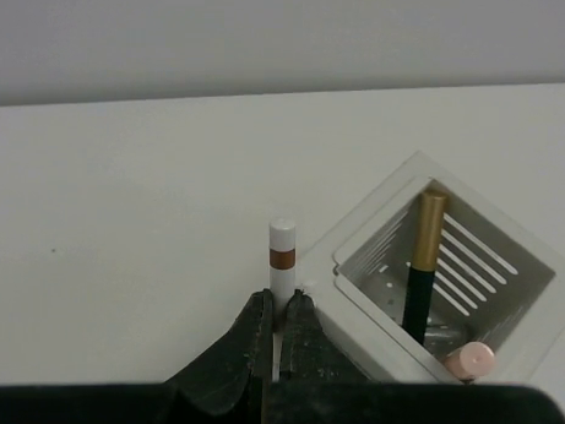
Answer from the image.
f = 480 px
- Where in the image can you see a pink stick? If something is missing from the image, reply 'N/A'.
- column 476, row 360
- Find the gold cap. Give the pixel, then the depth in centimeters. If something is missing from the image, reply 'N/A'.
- column 423, row 262, 24.3 centimeters
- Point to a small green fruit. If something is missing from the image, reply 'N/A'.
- N/A
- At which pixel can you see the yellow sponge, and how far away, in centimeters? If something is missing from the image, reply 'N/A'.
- N/A
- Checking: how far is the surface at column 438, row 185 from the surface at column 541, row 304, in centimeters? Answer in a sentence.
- The distance is about 7.4 centimeters.
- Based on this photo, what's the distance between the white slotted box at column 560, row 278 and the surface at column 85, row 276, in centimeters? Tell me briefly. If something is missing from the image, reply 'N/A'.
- Best guess: 30.1 centimeters.
